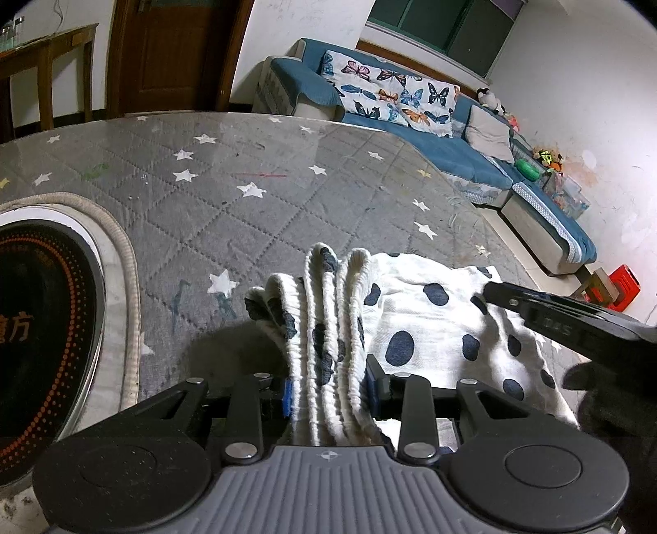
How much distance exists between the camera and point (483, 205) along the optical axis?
2202 mm

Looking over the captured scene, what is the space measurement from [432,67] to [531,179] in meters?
1.433

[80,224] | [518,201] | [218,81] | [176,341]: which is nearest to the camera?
[176,341]

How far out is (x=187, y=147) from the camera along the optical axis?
0.306 metres

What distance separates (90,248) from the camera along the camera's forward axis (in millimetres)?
187

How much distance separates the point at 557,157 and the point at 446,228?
303.6 centimetres

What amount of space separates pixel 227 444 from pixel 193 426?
15mm

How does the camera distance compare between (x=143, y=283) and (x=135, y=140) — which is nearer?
(x=143, y=283)

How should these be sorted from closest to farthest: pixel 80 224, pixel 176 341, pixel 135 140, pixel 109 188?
pixel 176 341 → pixel 80 224 → pixel 109 188 → pixel 135 140

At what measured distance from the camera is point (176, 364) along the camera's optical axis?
0.160 m

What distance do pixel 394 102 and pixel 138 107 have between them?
1.802 metres

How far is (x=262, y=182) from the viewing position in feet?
0.979

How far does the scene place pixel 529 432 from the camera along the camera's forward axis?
5.8 cm

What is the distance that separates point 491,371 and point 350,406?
13.4cm

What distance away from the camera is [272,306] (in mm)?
134

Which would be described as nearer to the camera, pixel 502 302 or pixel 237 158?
pixel 502 302

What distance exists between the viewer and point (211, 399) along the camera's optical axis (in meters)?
0.086

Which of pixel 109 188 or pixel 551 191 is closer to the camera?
pixel 109 188

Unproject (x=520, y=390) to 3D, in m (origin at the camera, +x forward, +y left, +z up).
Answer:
(0.187, -0.142, -0.075)

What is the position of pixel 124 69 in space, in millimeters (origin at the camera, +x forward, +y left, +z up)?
(1259, 1356, 1446)

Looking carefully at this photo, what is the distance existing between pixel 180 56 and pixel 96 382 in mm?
2237

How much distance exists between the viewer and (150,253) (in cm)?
20.2

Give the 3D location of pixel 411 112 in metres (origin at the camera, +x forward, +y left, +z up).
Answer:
(1.847, -0.569, 1.249)
